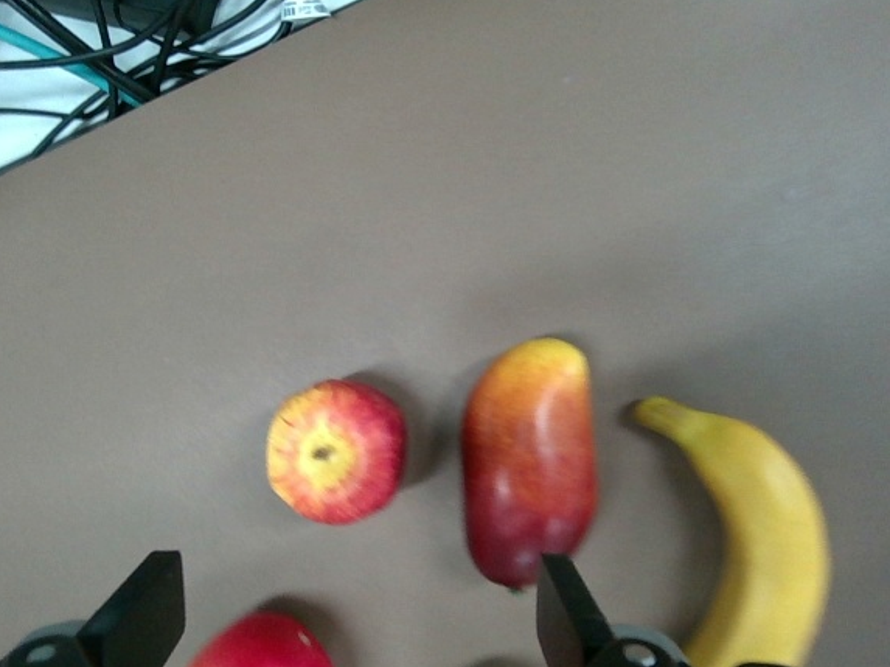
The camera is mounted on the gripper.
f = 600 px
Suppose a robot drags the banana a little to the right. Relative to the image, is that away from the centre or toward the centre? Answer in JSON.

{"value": "away from the centre"}

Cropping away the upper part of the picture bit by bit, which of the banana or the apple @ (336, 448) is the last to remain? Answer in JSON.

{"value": "the banana"}

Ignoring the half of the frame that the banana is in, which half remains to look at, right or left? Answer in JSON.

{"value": "left"}

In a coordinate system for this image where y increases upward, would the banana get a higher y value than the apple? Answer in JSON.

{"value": "no"}

